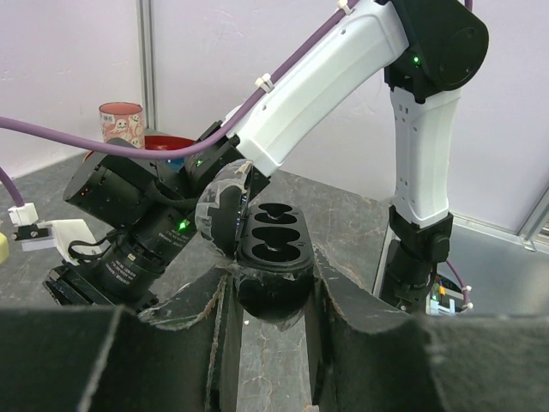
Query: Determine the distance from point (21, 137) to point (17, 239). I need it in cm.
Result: around 49.0 centimetres
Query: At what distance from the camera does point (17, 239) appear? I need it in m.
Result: around 0.314 metres
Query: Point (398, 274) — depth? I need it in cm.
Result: around 53.3 centimetres
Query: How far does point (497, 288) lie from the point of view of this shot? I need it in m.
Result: around 0.591 metres
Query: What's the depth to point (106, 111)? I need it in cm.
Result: around 69.7 centimetres
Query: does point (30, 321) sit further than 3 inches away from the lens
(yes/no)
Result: no
